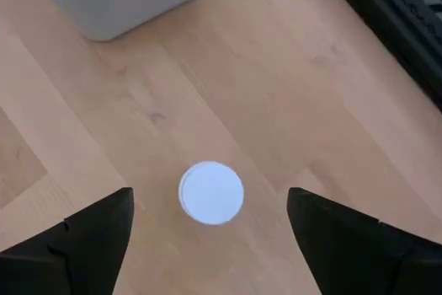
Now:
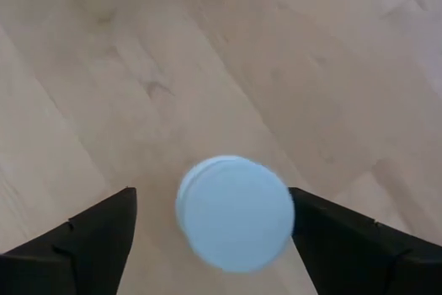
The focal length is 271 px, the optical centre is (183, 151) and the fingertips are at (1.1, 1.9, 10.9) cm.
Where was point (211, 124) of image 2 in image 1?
[197, 140]
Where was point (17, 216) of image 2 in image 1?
[66, 210]
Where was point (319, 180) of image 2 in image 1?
[273, 175]
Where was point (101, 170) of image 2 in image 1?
[123, 176]
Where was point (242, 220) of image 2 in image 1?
[213, 195]
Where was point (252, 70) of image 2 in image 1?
[224, 102]
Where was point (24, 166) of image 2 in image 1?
[70, 175]
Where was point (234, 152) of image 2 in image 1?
[214, 158]
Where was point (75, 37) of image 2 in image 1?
[100, 85]
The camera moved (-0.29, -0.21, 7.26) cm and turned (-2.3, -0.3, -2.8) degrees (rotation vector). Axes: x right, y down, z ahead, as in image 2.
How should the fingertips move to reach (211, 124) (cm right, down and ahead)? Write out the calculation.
Same point in image 1: (197, 140)
Lens distortion: small
With the camera's turn undone = (197, 140) rotated by (2.3, 0.3, 2.8) degrees = (199, 130)
Parallax in x = 199 − 211 = -12 px
Pixels from centre = 199 − 183 = 16 px
Depth = (focal length × move right − pixels from centre × move ahead) / parallax = (271 × (-0.29) − 16 × 7.26) / (-12) = (-78.59 − 116.16) / (-12) = -194.75 / (-12) = 16.2 cm
Right of the camera = (x − centre x) × depth / focal length = (211 − 183) × 16.2 / 271 = 1.7 cm
Down from the camera = (y − centre y) × depth / focal length = (124 − 151) × 16.2 / 271 = -1.6 cm
Offset = (right, down, depth) − fingertips = (1.7, -1.6, 16.2) − (1.1, 1.9, 10.9) = (0.6, -3.5, 5.3) cm
Between the fingers? no
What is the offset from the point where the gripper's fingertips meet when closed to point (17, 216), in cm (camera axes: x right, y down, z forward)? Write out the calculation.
Same point in image 1: (66, 210)
Lens distortion: small
With the camera's turn undone = (66, 210) rotated by (2.3, 0.3, 2.8) degrees = (66, 193)
Parallax in x = 66 − 17 = 49 px
Pixels from centre = 66 − 183 = -117 px
Depth = (focal length × move right − pixels from centre × move ahead) / parallax = (271 × (-0.29) − (-117) × 7.26) / 49 = (-78.59 − (-849.42)) / 49 = 770.83 / 49 = 15.7 cm
Right of the camera = (x − centre x) × depth / focal length = (17 − 183) × 15.7 / 271 = -9.6 cm
Down from the camera = (y − centre y) × depth / focal length = (216 − 151) × 15.7 / 271 = 3.8 cm
Offset = (right, down, depth) − fingertips = (-9.6, 3.8, 15.7) − (1.1, 1.9, 10.9) = (-10.7, 1.9, 4.8) cm
Between the fingers? no
